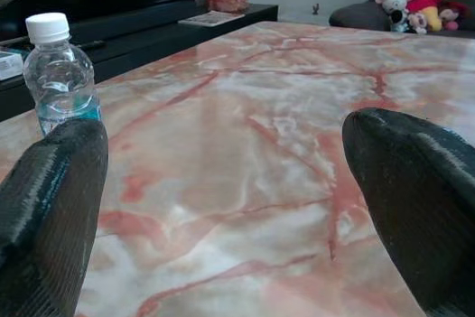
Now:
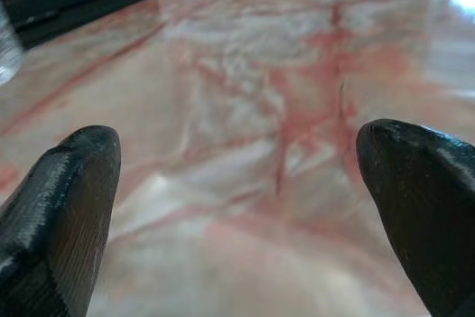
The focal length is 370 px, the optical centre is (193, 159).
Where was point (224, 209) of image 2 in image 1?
[283, 269]
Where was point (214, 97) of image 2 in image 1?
[268, 156]
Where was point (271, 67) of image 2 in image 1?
[320, 131]
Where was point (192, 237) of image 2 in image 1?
[256, 292]
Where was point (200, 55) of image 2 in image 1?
[252, 111]
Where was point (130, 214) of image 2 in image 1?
[198, 262]
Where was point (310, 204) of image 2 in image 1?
[362, 274]
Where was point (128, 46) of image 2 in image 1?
[184, 93]
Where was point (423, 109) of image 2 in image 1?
hidden
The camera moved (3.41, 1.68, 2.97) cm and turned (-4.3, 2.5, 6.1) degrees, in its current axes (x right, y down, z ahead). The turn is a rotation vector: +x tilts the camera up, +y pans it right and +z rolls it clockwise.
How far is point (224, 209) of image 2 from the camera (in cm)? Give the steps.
Same point in image 1: (283, 269)
Lens distortion: small
Corrected for the turn = (283, 269) rotated by (4.3, -2.5, -6.1) degrees = (274, 230)
Shift in x = 274 - 224 = 50 px
Pixels from centre = 274 - 193 = 81 px
Depth = (focal length * move right - pixels from centre * move ahead) / shift = (370 * 3.41 - 81 * 2.97) / 50 = (1261.7 - 240.57) / 50 = 1021.13 / 50 = 20.4 cm
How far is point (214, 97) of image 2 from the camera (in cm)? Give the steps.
Same point in image 1: (268, 156)
Lens distortion: small
Corrected for the turn = (268, 156) rotated by (4.3, -2.5, -6.1) degrees = (249, 121)
Shift in x = 249 - 214 = 35 px
Pixels from centre = 249 - 193 = 56 px
Depth = (focal length * move right - pixels from centre * move ahead) / shift = (370 * 3.41 - 56 * 2.97) / 35 = (1261.7 - 166.32) / 35 = 1095.38 / 35 = 31.3 cm
